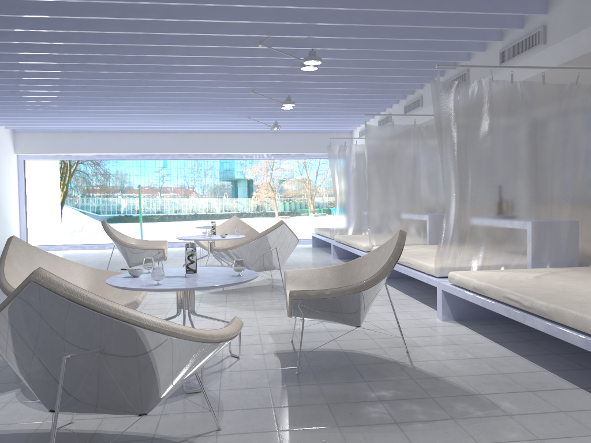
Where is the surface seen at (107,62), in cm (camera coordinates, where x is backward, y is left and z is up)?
(-550, 202, 171)

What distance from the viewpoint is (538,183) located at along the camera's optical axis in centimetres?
402

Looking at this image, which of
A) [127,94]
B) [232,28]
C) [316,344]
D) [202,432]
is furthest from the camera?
[127,94]

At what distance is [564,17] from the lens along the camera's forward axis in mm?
4015

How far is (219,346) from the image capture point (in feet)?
5.95

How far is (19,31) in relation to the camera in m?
4.72

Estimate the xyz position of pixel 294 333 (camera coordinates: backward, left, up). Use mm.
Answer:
(-3662, 6, -799)

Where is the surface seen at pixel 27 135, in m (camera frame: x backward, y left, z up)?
(-10.40, 5.44, 1.75)

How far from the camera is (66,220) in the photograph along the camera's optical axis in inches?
482

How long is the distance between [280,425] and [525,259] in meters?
2.73

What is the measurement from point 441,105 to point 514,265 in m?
1.39

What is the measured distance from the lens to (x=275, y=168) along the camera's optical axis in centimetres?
1280

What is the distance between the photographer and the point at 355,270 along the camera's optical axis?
340 cm

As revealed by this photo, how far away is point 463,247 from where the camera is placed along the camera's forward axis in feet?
13.2

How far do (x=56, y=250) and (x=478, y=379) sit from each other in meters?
9.98

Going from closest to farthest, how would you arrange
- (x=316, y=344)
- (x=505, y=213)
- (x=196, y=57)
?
(x=316, y=344)
(x=505, y=213)
(x=196, y=57)

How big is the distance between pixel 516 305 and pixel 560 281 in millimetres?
565

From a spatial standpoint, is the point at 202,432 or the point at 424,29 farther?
the point at 424,29

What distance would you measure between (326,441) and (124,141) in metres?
9.72

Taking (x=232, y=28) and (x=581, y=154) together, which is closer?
(x=581, y=154)

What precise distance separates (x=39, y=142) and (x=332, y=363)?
9559 millimetres

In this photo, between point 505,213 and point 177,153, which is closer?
point 505,213

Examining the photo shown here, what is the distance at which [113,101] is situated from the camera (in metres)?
7.53
